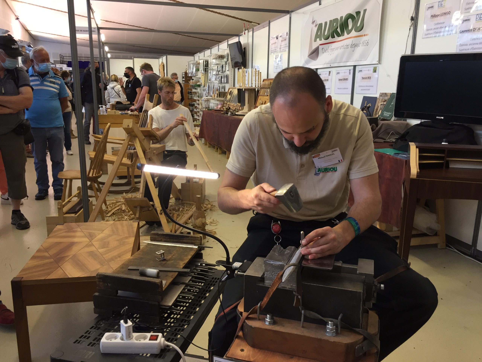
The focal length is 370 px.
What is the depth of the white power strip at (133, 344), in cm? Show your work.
Edge pixels: (100, 343), (165, 344)
Actual size ≈ 15.3 cm
Size in pixels = √((165 − 100)² + (344 − 343)²) = 65 px
Depth = focal length × actual size ÷ size in pixels = 370 × 15.3 ÷ 65 = 87.1 cm
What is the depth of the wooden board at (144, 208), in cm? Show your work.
Edge pixels: (124, 198), (159, 220)
Actual size ≈ 36.5 cm
Size in pixels = √((159 − 124)² + (220 − 198)²) = 41 px
Depth = focal length × actual size ÷ size in pixels = 370 × 36.5 ÷ 41 = 329.4 cm
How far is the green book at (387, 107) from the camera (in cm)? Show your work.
Edge pixels: (395, 93), (380, 120)
Actual size ≈ 30.9 cm
Size in pixels = √((395 − 380)² + (120 − 93)²) = 31 px
Depth = focal length × actual size ÷ size in pixels = 370 × 30.9 ÷ 31 = 368.8 cm
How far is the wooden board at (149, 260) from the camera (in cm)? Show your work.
Edge pixels: (112, 272), (198, 248)
Actual size ≈ 30.0 cm
Size in pixels = √((198 − 112)² + (272 − 248)²) = 89 px
Depth = focal length × actual size ÷ size in pixels = 370 × 30.0 ÷ 89 = 124.7 cm
